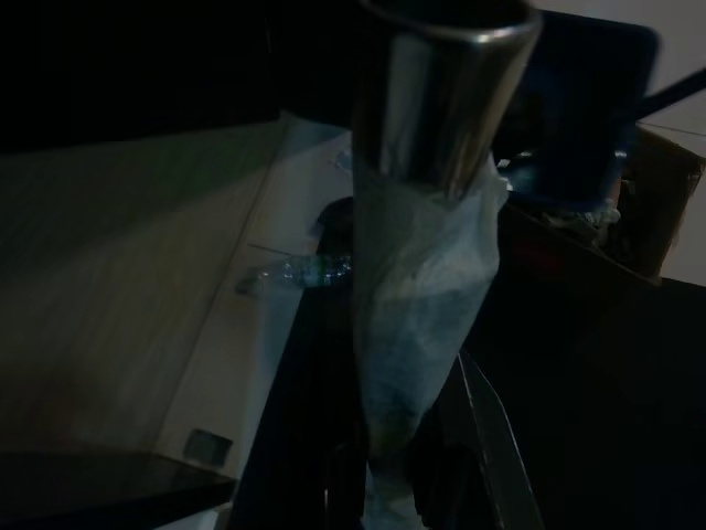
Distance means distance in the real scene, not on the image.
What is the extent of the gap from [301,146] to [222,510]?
27.45 inches

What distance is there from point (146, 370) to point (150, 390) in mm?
37

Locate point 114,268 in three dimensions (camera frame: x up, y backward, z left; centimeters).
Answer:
(-0.2, -84.5, 46.8)

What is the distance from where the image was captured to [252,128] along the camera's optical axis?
959 mm

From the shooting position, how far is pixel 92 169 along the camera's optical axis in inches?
36.03

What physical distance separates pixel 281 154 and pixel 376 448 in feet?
3.02

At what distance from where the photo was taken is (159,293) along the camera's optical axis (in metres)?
0.83

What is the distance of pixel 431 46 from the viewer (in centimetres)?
4.7

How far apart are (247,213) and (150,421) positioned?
0.42m

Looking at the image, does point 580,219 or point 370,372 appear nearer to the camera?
point 370,372

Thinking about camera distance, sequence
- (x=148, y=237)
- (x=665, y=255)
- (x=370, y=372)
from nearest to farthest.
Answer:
(x=370, y=372) < (x=665, y=255) < (x=148, y=237)

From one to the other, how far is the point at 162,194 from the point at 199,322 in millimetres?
286

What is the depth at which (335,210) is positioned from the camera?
0.87m

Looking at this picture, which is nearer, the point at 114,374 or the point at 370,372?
the point at 370,372

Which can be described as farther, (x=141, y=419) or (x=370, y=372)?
(x=141, y=419)

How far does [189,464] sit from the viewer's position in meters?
0.72

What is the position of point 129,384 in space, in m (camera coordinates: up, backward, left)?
(-0.208, -0.776, 0.402)

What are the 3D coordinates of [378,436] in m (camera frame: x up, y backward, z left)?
(-0.027, -0.070, -0.004)

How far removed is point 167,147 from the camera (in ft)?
3.07

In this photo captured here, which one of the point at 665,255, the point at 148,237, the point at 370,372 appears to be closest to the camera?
the point at 370,372

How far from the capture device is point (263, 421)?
75.1 cm

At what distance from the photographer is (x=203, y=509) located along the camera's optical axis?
23.97 inches

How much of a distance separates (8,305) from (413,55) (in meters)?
1.03
